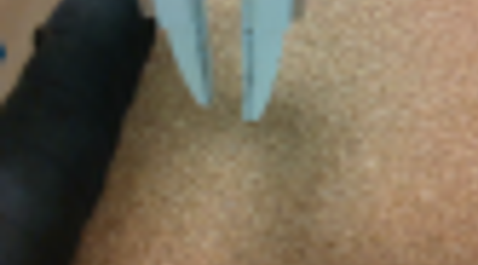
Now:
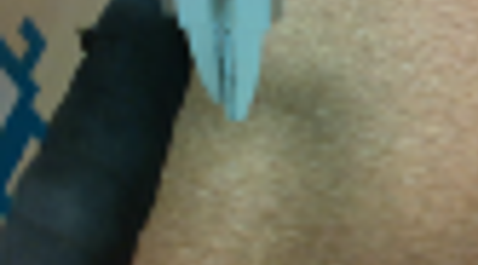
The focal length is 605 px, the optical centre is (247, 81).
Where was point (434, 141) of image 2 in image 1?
[274, 148]
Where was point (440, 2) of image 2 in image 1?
[298, 24]
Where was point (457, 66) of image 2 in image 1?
[305, 81]
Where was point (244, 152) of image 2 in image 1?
hidden
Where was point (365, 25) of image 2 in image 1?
[230, 45]
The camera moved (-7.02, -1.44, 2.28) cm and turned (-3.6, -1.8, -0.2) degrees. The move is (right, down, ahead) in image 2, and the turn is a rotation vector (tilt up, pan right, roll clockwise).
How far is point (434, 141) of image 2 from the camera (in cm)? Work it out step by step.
In image 1: (274, 148)
Lens distortion: small
Corrected for the turn = (274, 148) rotated by (3.6, 1.8, 0.2) degrees = (293, 110)
Shift in x = 293 − 434 = -141 px
Pixels from centre = 293 − 247 = 46 px
Depth = (focal length × move right − pixels from centre × move ahead) / shift = (605 × (-7.02) − 46 × 2.28) / (-141) = (-4247.1 − 104.88) / (-141) = -4351.98 / (-141) = 30.9 cm
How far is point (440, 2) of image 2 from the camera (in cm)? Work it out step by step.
In image 1: (298, 24)
Lens distortion: small
Corrected for the turn = (298, 24) rotated by (3.6, 1.8, 0.2) degrees = (318, -15)
Shift in x = 318 − 440 = -122 px
Pixels from centre = 318 − 247 = 71 px
Depth = (focal length × move right − pixels from centre × move ahead) / shift = (605 × (-7.02) − 71 × 2.28) / (-122) = (-4247.1 − 161.88) / (-122) = -4408.98 / (-122) = 36.1 cm
